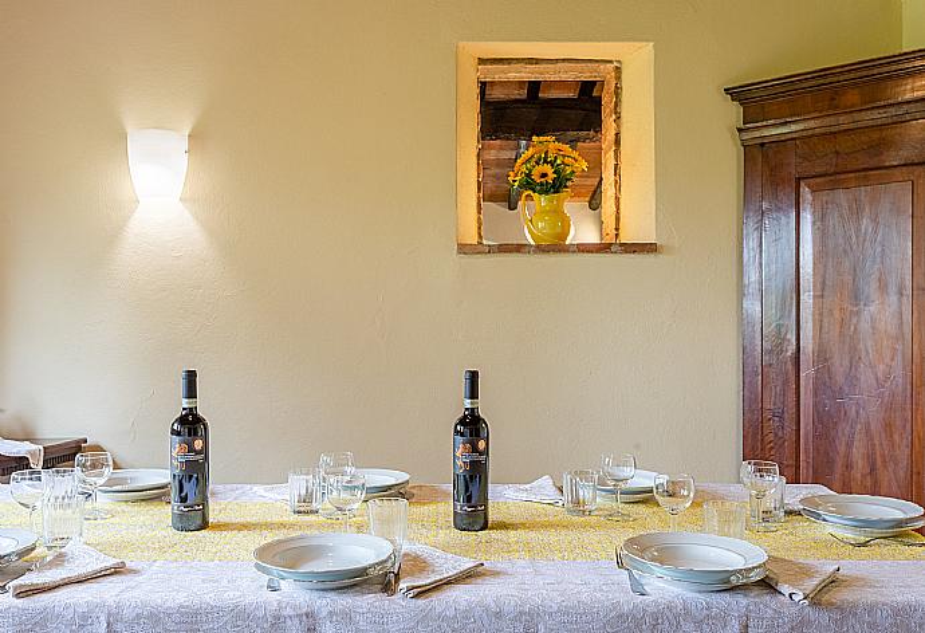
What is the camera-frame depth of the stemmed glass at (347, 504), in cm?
170.3
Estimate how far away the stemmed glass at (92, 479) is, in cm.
185.0
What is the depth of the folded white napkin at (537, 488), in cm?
209.6
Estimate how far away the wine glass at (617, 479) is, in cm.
195.6
